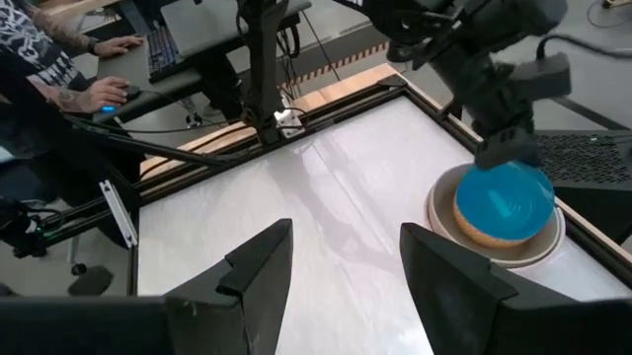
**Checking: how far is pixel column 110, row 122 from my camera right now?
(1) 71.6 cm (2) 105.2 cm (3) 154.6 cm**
(2) 105.2 cm

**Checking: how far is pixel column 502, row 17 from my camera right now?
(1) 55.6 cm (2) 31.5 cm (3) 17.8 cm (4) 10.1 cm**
(2) 31.5 cm

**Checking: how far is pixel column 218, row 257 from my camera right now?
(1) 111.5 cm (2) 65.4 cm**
(2) 65.4 cm

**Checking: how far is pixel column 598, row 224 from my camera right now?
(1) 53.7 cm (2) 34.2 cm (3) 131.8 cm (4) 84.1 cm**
(4) 84.1 cm

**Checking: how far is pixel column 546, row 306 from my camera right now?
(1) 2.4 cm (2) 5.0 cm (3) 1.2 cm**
(2) 5.0 cm

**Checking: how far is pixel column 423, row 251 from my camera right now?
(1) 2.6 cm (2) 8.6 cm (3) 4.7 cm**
(2) 8.6 cm

